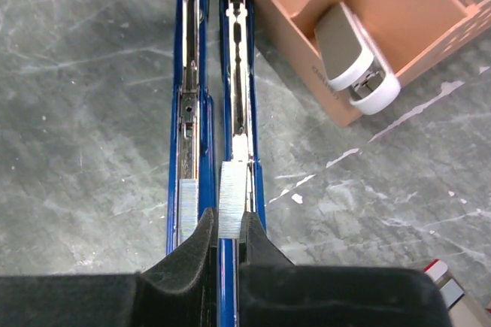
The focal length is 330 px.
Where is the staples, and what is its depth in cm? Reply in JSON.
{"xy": [232, 203], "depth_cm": 15.6}
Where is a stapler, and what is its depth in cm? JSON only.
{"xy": [206, 113], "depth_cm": 24.4}
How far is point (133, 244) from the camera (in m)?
0.237
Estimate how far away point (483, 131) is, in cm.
26.6
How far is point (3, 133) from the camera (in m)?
0.252
